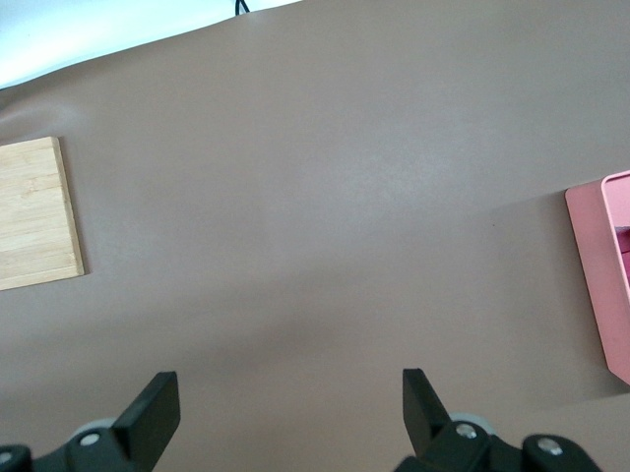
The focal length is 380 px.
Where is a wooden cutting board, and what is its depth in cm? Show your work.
Location: (40, 253)
Edge pixels: (16, 144), (42, 281)
Size in pixels = √((42 - 16)² + (281 - 144)²) = 139 px
Real size ≈ 23.7 cm
Distance from the camera = focal length · real size / size in pixels = 380 · 23.7 / 139 = 64.8 cm
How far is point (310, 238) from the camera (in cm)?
62.7
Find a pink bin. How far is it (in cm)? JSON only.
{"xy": [598, 204], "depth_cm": 51.4}
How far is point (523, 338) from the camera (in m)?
0.608
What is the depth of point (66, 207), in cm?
64.0
